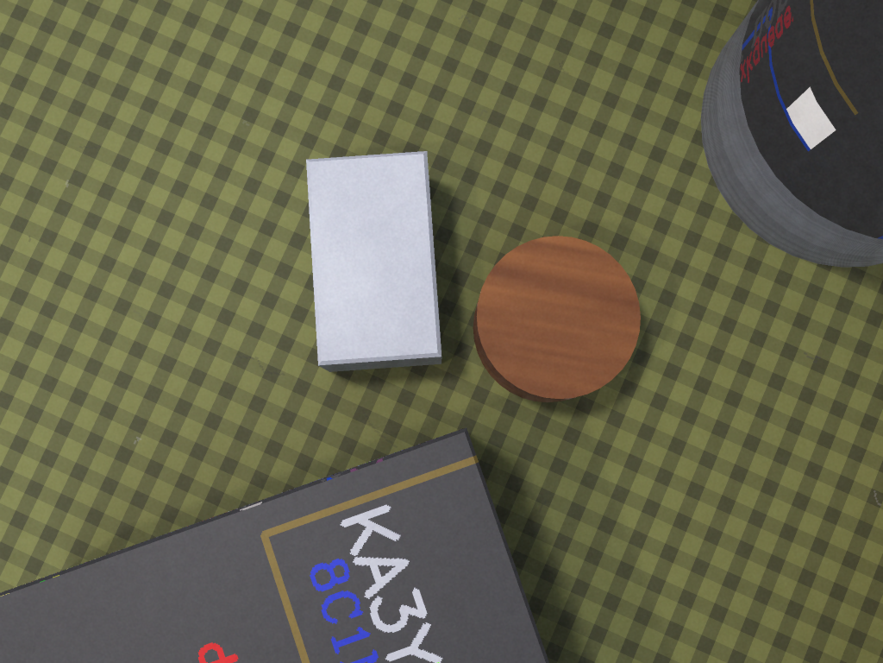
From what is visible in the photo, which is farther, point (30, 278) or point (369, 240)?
point (30, 278)

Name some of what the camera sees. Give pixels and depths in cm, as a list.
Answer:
- block [373, 262]: 27.1 cm

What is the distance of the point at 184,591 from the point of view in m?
0.230

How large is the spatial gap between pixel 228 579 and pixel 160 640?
0.020 meters

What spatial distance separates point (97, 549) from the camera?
0.959 feet

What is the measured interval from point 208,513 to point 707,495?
0.483ft

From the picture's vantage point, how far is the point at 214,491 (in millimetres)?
294

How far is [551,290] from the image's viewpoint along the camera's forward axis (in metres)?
0.271

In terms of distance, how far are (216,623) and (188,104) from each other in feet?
0.521

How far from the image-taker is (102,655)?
0.229m

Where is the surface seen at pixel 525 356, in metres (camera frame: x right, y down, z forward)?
(0.023, 0.007, 0.269)

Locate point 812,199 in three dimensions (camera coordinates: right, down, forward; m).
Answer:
(0.096, -0.034, 0.257)

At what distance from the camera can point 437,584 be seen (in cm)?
23.0

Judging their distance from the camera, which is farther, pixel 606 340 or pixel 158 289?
pixel 158 289

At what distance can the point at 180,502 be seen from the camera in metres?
0.294

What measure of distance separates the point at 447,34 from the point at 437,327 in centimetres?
9.9

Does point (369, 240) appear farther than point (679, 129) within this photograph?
No

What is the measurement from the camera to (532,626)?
0.753ft
